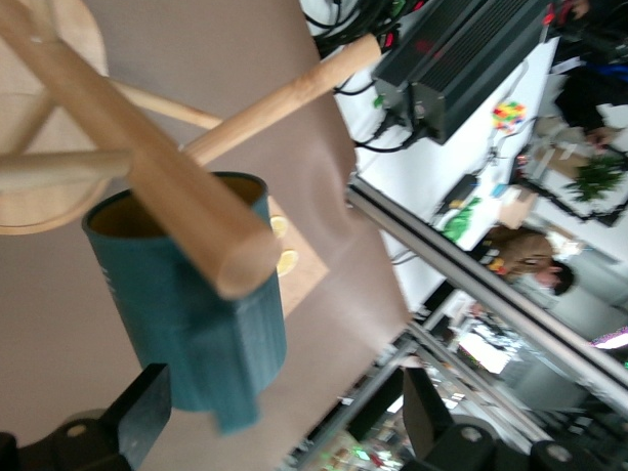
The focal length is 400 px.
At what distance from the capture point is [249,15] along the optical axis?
0.394 m

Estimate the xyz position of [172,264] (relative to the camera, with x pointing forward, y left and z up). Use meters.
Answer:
(0.140, 0.050, -0.010)

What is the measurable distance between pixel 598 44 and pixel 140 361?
1178mm

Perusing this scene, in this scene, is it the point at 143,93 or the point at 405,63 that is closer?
the point at 143,93

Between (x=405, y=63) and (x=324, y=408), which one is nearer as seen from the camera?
(x=405, y=63)

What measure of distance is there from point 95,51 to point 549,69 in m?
1.231

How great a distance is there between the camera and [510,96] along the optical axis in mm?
1045

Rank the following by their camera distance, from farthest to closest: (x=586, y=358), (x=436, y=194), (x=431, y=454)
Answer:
(x=436, y=194) > (x=586, y=358) > (x=431, y=454)

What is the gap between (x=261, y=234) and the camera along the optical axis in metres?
0.118

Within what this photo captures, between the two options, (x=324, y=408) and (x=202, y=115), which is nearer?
(x=202, y=115)

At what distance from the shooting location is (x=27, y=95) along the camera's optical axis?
0.296 metres

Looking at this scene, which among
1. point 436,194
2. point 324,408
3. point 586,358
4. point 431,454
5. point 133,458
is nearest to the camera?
point 431,454

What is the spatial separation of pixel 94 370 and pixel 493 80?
71.8 centimetres

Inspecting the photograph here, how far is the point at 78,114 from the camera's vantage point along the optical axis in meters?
0.163

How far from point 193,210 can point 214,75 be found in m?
0.331

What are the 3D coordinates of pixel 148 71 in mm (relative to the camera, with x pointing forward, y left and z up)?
(357, 150, 149)

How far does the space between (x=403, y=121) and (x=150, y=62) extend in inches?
16.21

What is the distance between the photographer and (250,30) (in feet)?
1.325

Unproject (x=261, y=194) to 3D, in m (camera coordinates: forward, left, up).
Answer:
(0.158, 0.021, 0.016)

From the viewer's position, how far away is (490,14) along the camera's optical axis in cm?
56.0

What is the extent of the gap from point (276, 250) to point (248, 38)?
0.355m

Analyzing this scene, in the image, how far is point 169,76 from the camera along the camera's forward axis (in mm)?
374

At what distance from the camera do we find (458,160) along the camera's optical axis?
1.059 metres
